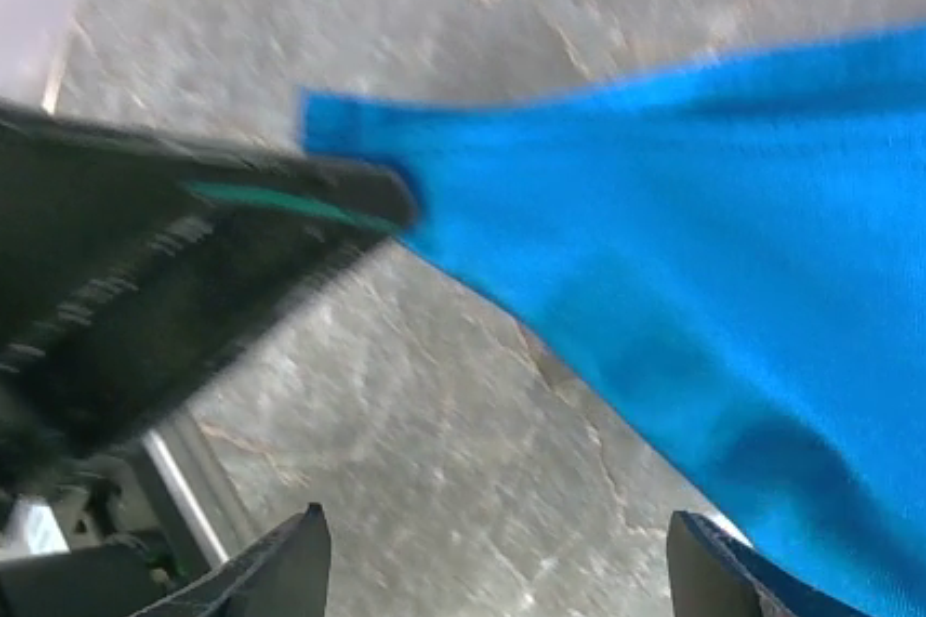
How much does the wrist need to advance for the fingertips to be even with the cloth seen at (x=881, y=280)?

3.9 centimetres

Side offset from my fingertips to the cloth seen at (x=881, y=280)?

7.1 centimetres right

